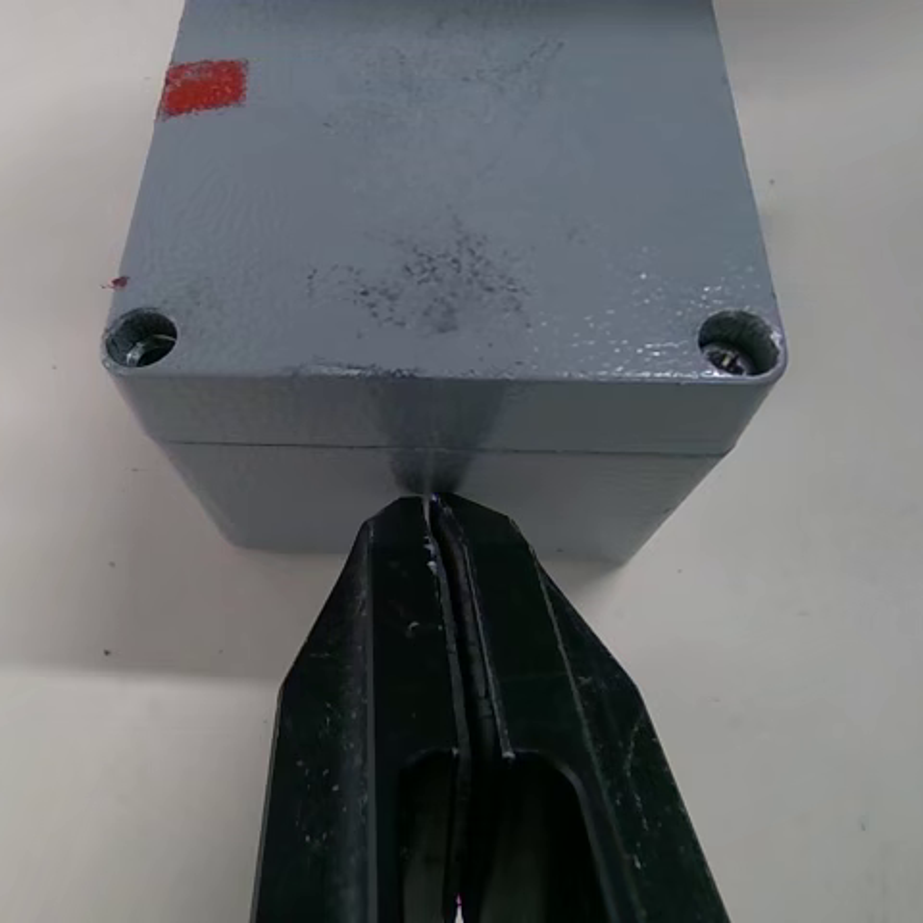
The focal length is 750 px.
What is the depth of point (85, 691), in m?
0.11
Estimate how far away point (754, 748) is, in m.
0.10
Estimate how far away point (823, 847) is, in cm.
9.8
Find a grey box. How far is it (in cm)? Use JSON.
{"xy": [454, 260], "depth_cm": 7.8}
